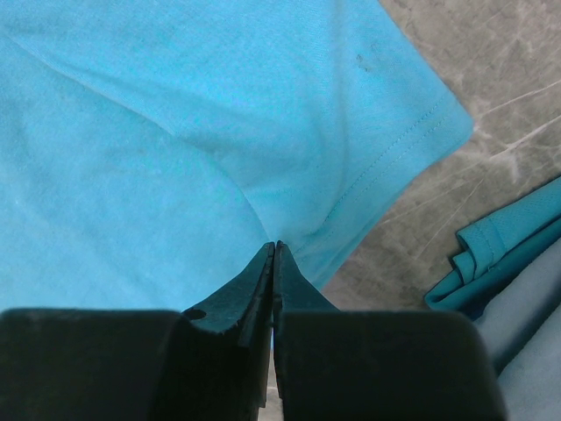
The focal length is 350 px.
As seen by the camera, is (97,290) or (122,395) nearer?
(122,395)

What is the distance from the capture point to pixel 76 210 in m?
0.152

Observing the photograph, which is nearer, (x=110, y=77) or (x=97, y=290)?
(x=110, y=77)

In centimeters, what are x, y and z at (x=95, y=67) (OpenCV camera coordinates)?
(-7.4, -5.4, 13.1)

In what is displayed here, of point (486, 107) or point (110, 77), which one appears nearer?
point (110, 77)

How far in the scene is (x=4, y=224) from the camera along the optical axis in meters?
0.149

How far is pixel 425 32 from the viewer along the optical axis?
0.488ft

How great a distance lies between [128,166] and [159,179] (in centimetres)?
1.4

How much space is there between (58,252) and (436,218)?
0.624 feet

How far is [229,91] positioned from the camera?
0.142 meters

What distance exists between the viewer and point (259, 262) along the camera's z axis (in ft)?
0.388

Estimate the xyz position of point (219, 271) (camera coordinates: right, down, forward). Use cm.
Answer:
(-3.5, 3.2, 17.6)

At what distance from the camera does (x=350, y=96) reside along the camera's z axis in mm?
150

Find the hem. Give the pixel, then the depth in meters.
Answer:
[386,167], 0.164 meters

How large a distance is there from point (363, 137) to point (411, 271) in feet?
0.290

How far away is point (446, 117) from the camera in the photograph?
0.156 metres

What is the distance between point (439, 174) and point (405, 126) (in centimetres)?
3.8

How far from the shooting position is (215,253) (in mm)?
172
